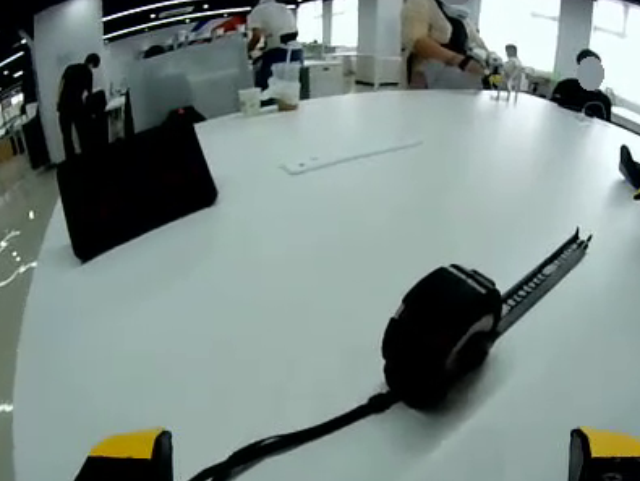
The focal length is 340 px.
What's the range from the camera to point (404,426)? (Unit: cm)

Close to 19.9 cm.

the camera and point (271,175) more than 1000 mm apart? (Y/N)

N

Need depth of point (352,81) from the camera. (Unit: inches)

Maybe 212.4 in.

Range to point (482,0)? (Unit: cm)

I'd say 442.5 cm.

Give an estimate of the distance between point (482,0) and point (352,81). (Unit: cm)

They're about 280.5 cm apart.

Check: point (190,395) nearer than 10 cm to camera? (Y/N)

N

